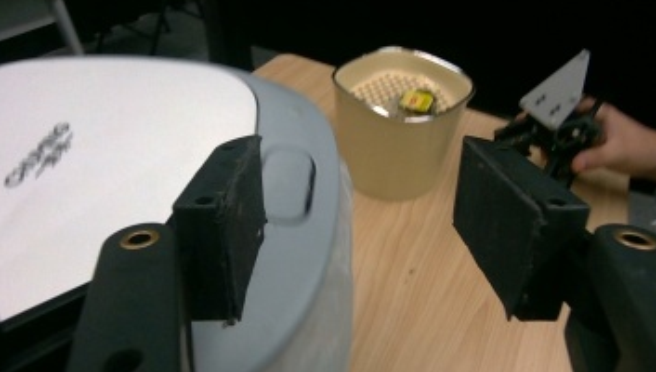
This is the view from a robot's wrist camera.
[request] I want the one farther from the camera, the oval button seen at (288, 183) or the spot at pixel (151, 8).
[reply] spot at pixel (151, 8)
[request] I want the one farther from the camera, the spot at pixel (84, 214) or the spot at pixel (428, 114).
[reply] spot at pixel (428, 114)
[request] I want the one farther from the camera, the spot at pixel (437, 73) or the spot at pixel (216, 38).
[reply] spot at pixel (216, 38)
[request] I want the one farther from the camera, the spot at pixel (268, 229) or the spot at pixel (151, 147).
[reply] spot at pixel (151, 147)
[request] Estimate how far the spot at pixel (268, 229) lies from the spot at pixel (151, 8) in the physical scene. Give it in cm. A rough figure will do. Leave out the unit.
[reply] 278
